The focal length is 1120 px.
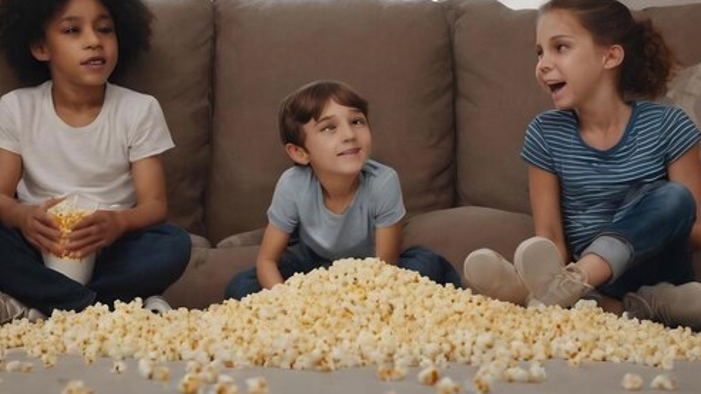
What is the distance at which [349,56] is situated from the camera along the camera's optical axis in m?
3.04

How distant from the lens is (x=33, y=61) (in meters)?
2.85

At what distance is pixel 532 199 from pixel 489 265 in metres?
0.44

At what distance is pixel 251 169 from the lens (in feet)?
9.76

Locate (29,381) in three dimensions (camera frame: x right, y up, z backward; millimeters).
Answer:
(-429, -247, -1495)

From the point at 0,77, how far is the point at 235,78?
24.2 inches

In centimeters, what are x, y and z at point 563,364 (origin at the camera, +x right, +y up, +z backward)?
(32, -26, -172)

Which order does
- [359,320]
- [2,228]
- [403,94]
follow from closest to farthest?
[359,320], [2,228], [403,94]

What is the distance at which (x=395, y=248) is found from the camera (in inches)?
101

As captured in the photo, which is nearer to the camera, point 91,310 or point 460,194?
point 91,310

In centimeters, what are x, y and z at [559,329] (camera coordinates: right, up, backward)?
(36, -23, -195)

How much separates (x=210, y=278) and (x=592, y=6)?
3.58 ft

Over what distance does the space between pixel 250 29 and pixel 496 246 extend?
0.96m

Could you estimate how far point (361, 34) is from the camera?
3.07 metres

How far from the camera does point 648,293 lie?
2411 mm

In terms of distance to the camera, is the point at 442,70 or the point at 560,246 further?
the point at 442,70

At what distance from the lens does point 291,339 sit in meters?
1.71

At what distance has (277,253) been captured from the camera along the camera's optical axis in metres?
2.57

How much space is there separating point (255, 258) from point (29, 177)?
586 mm

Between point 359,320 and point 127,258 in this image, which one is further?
point 127,258

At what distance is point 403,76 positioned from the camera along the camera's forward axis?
304cm

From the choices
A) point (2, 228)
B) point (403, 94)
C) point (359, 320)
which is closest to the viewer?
point (359, 320)

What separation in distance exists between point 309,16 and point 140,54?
0.48 m
